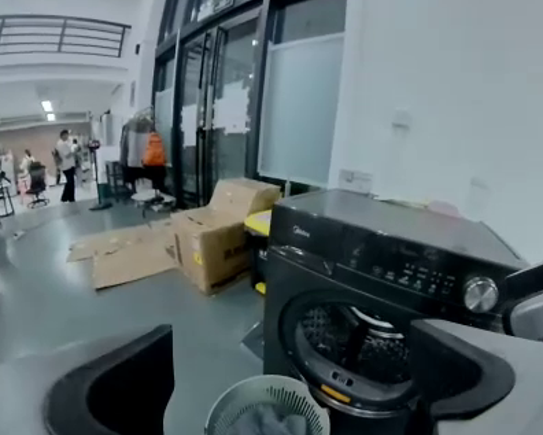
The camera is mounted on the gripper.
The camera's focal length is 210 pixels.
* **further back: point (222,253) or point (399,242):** Point (222,253)
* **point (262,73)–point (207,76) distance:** 33.9 inches
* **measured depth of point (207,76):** 84.9 inches
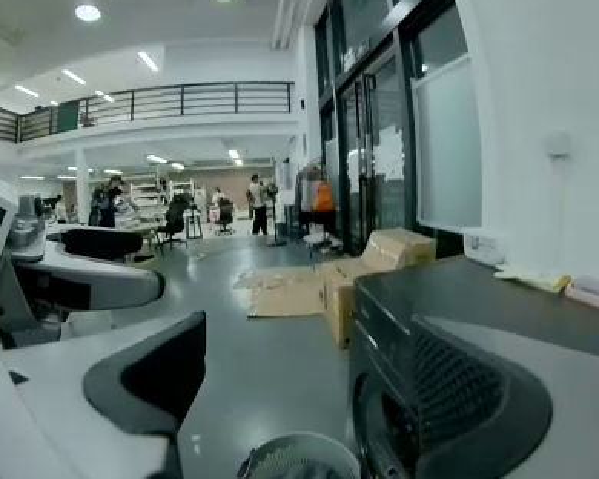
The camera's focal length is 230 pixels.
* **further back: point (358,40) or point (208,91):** Point (208,91)
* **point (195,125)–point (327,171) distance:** 117.5 inches
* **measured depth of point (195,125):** 169.8 inches
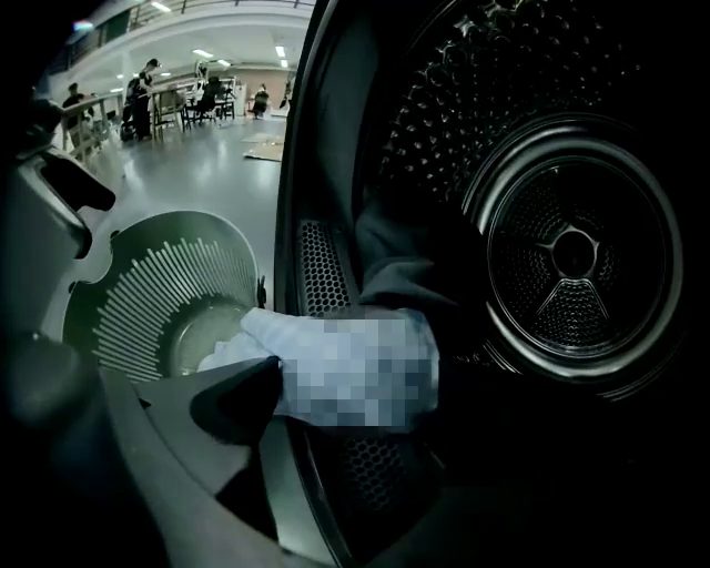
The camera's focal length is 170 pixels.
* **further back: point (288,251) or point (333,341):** Point (288,251)
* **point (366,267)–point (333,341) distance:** 4.3 inches
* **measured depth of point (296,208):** 6.9 inches
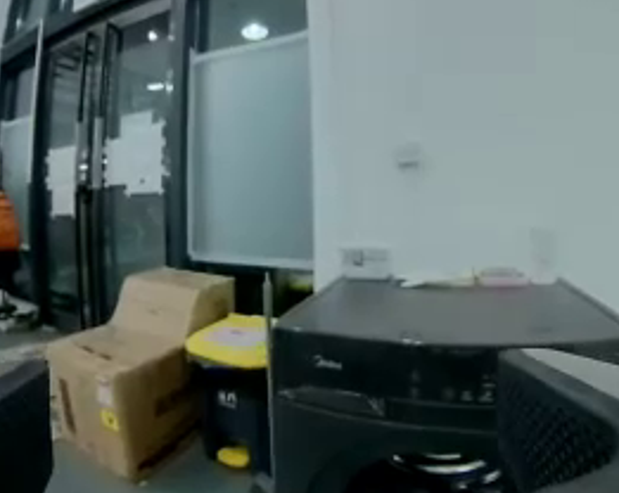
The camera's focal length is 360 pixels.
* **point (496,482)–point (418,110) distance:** 48.6 inches
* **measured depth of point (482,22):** 44.1 inches
